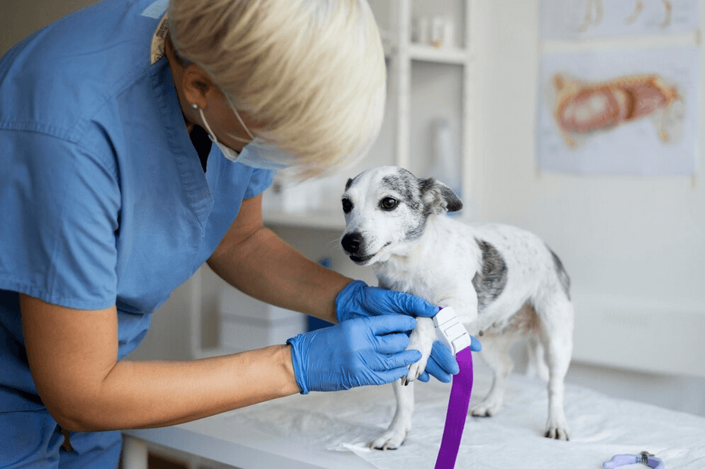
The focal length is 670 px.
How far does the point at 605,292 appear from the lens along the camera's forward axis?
2.13m

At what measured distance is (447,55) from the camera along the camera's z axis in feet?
6.98

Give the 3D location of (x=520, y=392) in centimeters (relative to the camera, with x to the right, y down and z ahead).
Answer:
(37, 35, 150)

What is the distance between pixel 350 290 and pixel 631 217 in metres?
1.23

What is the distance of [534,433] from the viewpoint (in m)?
1.24

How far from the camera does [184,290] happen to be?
8.72 feet

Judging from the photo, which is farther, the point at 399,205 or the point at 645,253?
the point at 645,253

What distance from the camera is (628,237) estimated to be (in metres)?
2.09

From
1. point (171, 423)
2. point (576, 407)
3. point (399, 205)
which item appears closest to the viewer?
point (171, 423)

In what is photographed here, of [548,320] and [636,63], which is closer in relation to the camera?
[548,320]

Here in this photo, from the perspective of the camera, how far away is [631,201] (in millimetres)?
2070

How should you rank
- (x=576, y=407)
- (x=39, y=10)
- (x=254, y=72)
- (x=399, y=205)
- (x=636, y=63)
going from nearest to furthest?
(x=254, y=72), (x=399, y=205), (x=576, y=407), (x=636, y=63), (x=39, y=10)

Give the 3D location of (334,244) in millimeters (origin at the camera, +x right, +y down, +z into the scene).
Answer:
(-65, 37, 2443)

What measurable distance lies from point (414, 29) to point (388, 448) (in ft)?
4.91

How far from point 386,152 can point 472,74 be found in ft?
1.38

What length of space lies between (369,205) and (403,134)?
0.85 meters

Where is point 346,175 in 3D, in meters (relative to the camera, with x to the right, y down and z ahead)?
(-0.02, -0.20, 2.27)

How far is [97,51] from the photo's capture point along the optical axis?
34.7 inches

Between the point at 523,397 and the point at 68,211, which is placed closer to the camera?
the point at 68,211

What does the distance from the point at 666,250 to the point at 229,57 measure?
5.55 feet

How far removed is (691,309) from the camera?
1.97 m

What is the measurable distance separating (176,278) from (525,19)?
5.25 ft

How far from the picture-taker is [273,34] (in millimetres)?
747
